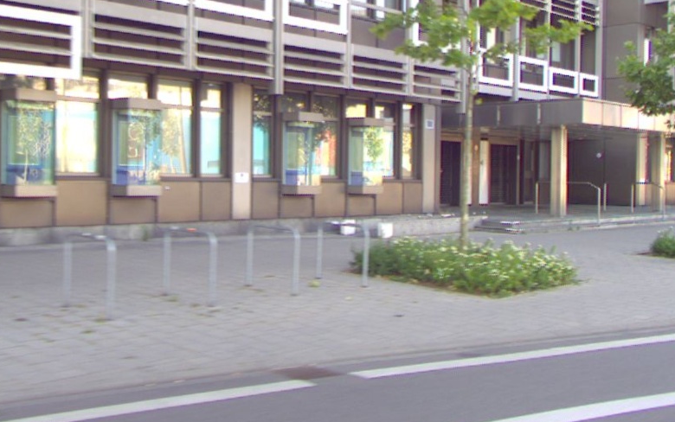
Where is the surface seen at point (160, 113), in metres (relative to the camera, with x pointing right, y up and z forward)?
(-3.72, 1.97, 17.74)

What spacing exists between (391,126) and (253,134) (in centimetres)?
730

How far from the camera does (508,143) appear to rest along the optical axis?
35.4m

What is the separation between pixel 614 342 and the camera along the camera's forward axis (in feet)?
30.6

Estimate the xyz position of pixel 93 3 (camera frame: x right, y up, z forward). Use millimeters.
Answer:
(-4381, 3593, 14879)

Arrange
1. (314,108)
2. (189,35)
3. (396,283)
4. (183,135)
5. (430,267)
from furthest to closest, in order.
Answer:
(314,108) → (183,135) → (189,35) → (430,267) → (396,283)

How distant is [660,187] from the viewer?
32688 millimetres

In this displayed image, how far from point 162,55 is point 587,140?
960 inches

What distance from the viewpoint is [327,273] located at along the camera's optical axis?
13.0 m

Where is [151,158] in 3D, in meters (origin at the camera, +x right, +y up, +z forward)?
(-3.84, 1.04, 17.34)

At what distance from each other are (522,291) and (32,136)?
880 centimetres

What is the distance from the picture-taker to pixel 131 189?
1652cm

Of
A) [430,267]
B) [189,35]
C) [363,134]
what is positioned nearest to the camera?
[430,267]

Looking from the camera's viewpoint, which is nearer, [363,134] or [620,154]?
[363,134]

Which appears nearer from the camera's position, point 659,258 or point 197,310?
point 197,310

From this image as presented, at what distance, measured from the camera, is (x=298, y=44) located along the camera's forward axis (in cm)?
2075

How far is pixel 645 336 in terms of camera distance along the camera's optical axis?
32.3 ft

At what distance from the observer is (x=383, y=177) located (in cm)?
2336

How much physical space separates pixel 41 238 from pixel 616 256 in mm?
10965

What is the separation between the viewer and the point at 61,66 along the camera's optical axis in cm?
1443

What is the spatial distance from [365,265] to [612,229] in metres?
12.7

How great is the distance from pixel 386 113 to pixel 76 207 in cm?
1234

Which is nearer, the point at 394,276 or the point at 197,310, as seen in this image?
the point at 197,310
